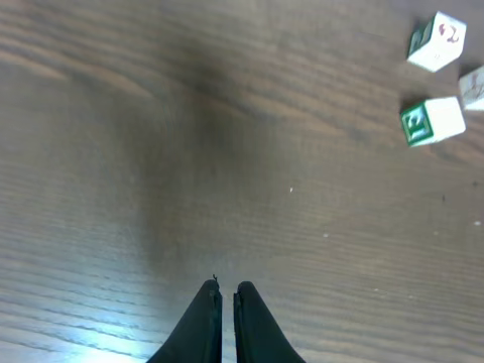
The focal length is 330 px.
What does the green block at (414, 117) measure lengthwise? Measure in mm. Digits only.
31

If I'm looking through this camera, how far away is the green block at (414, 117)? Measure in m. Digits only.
0.268

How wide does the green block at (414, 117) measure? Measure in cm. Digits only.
2.1

